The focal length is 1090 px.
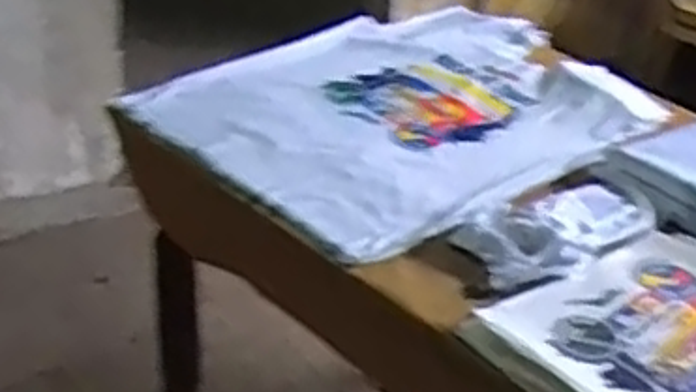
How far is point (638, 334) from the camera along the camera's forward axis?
1162 millimetres

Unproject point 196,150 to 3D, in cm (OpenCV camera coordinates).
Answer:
(-20.3, -6.1, 147.7)

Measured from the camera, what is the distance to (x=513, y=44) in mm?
1849

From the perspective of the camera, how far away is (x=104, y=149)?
2.833 m

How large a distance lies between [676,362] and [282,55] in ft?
2.794

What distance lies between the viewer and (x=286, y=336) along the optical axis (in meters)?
2.124

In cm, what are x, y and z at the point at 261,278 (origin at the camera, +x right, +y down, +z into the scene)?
(-11.3, 10.8, 146.5)

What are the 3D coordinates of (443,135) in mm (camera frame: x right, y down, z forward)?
(137, -86, 1546)

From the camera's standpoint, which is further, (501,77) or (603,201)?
(501,77)

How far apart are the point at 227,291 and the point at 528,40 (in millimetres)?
724

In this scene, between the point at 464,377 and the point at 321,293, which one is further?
the point at 321,293

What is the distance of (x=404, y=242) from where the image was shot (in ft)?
4.345

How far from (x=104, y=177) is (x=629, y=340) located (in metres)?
1.880

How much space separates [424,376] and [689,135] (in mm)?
639

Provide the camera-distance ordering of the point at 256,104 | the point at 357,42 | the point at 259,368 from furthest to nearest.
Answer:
the point at 259,368
the point at 357,42
the point at 256,104

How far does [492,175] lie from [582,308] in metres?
0.310

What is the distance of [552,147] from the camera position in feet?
5.035

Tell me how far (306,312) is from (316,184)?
168mm

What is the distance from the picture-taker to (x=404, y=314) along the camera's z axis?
1210 mm

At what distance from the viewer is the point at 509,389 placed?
3.464 feet

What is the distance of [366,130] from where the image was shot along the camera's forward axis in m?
1.524

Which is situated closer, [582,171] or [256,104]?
[582,171]

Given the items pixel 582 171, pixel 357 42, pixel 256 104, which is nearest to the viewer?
pixel 582 171
